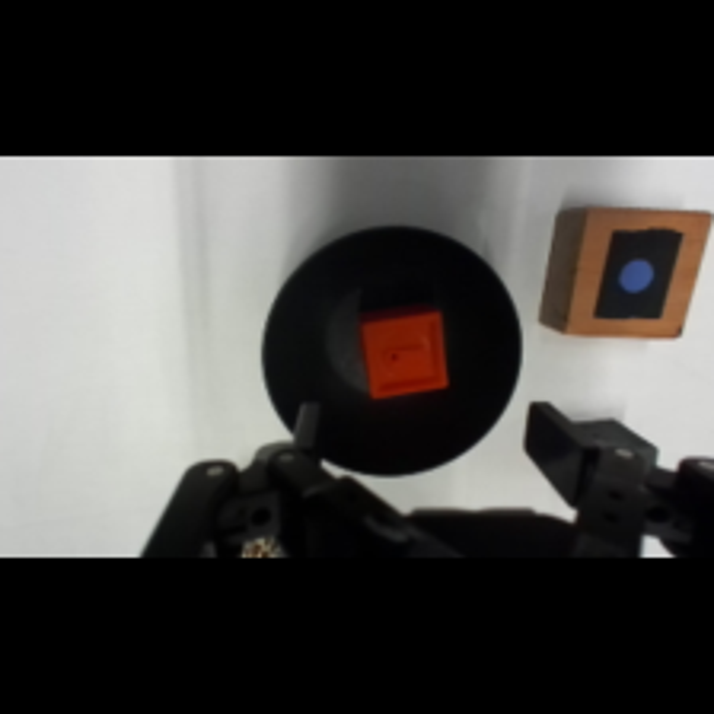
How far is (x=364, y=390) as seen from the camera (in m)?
0.323

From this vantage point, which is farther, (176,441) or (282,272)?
(176,441)

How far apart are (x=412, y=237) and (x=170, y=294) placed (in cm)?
19.5

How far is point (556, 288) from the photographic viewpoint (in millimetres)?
293

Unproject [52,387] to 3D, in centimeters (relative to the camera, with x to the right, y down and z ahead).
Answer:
(-25.8, 2.2, 32.5)

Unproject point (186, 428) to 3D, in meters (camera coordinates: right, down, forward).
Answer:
(-0.150, 0.058, 0.336)

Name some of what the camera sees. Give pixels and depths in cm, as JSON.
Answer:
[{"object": "black bowl", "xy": [304, 304], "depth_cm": 28.0}, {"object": "red cube", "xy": [406, 355], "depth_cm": 27.3}]

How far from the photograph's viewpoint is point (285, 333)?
27.4cm

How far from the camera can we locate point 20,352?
317 mm

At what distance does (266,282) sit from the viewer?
0.304 meters

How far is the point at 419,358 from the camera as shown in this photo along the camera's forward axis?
0.274 metres

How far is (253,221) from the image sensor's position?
0.292m

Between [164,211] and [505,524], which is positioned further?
[164,211]

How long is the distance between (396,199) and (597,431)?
25.0cm

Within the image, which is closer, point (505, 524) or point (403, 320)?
point (505, 524)

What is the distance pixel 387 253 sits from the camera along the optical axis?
0.903 ft

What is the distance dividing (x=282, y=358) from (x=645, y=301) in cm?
26.4

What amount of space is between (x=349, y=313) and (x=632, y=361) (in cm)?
24.2
